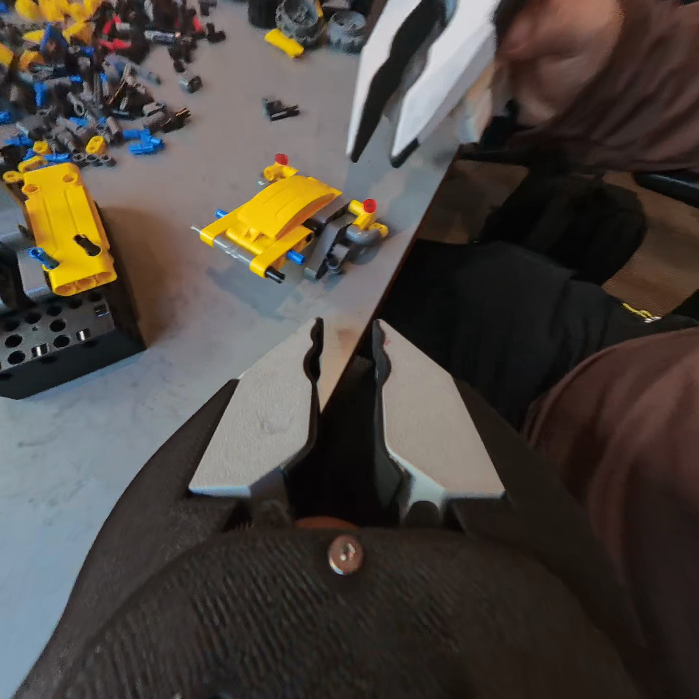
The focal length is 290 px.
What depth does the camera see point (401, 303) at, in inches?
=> 12.1 inches
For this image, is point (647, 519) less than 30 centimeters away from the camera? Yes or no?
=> yes
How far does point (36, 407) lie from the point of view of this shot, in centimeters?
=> 13.4 centimeters
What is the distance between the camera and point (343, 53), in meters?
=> 0.261 meters
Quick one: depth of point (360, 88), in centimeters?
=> 15.9 centimeters
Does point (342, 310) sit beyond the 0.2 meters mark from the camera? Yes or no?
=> no
